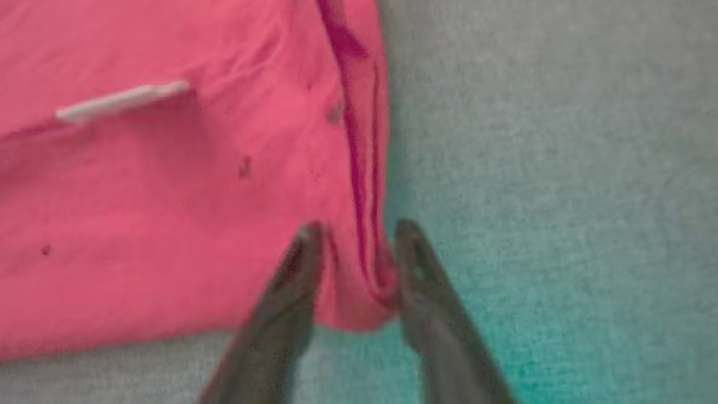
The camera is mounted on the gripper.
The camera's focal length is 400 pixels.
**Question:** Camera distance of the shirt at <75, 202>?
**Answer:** 13 centimeters

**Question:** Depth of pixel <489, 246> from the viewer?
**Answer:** 11 centimeters

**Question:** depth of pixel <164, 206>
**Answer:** 12 centimeters

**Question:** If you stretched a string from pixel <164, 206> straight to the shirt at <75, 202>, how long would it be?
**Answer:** 3 centimeters

